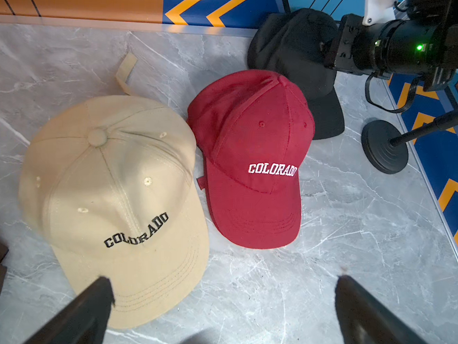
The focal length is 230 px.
- the beige cap @ (109, 201) forward distance from tips along the gripper's axis: 11.0 centimetres
- sideways alignment to the beige cap @ (109, 201): 10.6 centimetres to the left
- TCP to the red cap @ (249, 120) along tool axis: 23.1 centimetres
- the red cap @ (249, 120) left/right of gripper: right
